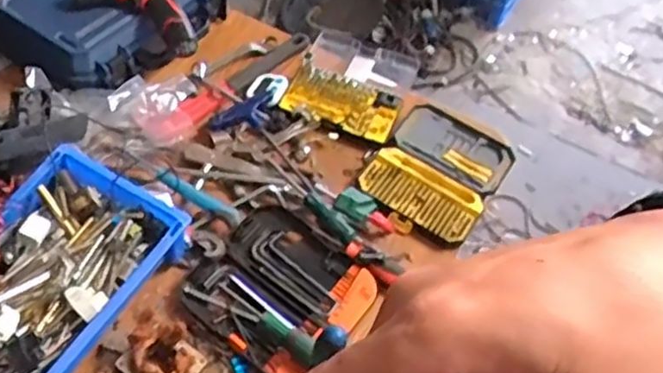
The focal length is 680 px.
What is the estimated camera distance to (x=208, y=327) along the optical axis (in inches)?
35.60

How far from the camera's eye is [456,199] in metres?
1.100

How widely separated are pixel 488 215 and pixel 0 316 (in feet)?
5.261

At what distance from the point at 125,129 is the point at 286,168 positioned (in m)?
0.261

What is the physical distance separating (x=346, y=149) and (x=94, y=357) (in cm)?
50.7

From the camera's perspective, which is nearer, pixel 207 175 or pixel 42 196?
pixel 42 196

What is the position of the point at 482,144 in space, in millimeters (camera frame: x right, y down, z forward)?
(255, -71, 1165)

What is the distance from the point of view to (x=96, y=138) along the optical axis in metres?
1.017

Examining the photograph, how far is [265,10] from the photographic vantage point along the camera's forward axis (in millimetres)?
2488

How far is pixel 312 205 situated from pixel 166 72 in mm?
331

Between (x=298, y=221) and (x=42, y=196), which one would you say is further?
(x=298, y=221)

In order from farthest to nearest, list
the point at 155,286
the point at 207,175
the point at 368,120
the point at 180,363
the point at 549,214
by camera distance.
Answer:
the point at 549,214 > the point at 368,120 > the point at 207,175 > the point at 155,286 > the point at 180,363

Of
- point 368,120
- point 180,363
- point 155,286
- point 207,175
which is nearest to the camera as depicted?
point 180,363

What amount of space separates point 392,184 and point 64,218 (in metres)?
0.495

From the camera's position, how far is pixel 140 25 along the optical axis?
3.703 ft

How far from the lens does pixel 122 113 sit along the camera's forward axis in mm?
1071

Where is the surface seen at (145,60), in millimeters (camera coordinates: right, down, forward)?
(-310, -209, 1121)

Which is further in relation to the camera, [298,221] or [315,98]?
[315,98]

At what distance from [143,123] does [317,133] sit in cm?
28.5

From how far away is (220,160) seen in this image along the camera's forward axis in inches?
41.89

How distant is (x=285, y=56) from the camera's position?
1.313 m

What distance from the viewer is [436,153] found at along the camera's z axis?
1.114 metres

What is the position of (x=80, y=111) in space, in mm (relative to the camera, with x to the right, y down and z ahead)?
(-401, -119, 1073)
